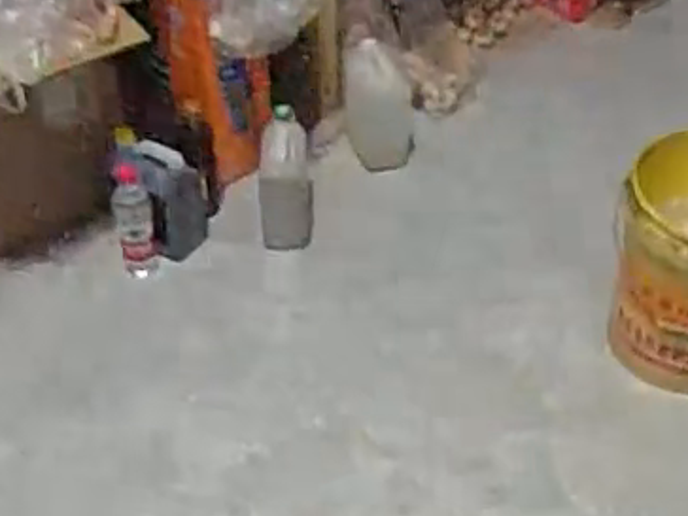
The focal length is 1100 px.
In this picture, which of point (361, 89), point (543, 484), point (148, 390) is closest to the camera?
point (543, 484)

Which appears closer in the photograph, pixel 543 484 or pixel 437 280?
pixel 543 484

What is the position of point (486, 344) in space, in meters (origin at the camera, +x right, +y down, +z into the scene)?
(0.262, 0.159, 2.007)

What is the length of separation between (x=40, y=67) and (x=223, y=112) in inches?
16.41

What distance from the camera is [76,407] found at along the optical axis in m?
1.968

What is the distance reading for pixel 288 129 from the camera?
6.963ft

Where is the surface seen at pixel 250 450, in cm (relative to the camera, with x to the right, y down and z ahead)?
(-15.6, 32.3, 184.9)

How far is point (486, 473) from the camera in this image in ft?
5.926

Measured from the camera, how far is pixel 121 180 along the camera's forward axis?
2088 millimetres

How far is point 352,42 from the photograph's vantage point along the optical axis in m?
2.246

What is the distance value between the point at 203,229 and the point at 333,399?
0.436m

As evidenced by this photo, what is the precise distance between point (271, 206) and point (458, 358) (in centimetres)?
47.4

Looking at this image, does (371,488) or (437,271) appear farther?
(437,271)

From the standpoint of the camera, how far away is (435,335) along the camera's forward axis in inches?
80.01

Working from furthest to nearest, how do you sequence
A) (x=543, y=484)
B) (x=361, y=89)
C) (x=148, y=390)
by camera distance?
(x=361, y=89) → (x=148, y=390) → (x=543, y=484)

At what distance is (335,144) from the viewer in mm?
2181

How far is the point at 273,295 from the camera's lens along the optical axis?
2103 millimetres

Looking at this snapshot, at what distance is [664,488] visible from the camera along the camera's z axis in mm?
1777

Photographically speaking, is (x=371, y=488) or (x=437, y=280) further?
(x=437, y=280)

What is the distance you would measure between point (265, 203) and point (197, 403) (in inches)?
17.08

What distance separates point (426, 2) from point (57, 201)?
99.8cm

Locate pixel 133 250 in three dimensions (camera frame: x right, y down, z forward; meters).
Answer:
(-0.402, -0.014, 2.124)

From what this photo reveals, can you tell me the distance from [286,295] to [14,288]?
520 millimetres
